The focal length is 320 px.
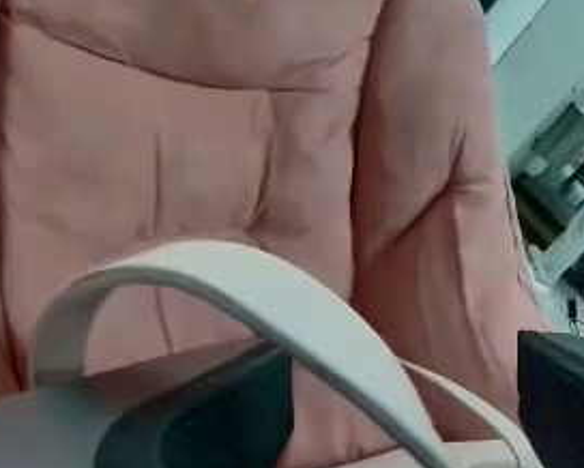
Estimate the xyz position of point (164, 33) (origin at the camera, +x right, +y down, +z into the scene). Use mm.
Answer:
(-112, -152, 240)

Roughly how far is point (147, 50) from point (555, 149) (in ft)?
7.435

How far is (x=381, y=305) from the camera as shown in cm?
38.6

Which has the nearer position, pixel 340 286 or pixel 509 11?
pixel 340 286

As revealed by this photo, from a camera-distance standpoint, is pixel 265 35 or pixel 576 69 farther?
pixel 576 69

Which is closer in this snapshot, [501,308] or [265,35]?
[265,35]

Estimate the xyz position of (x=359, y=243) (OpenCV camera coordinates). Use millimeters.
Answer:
(82, 13, 402)

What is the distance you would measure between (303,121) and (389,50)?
137mm

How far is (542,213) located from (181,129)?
271.9 cm

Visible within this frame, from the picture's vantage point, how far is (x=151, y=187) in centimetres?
29.0

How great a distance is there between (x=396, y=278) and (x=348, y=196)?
115mm

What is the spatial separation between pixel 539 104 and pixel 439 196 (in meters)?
1.505

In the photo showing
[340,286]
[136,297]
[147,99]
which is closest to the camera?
[147,99]

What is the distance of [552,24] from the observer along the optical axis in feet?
3.497

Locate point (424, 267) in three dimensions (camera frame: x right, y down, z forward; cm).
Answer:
(14.7, 4.2, 35.5)

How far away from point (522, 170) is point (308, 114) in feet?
8.112

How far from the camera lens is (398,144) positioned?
1.147 ft

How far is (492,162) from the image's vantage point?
0.336m

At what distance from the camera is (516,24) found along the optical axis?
47.81 inches

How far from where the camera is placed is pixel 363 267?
40.7cm

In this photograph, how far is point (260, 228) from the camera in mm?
362

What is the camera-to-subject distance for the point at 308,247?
14.61 inches

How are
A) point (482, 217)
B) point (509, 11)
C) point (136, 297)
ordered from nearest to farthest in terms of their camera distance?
point (136, 297), point (482, 217), point (509, 11)
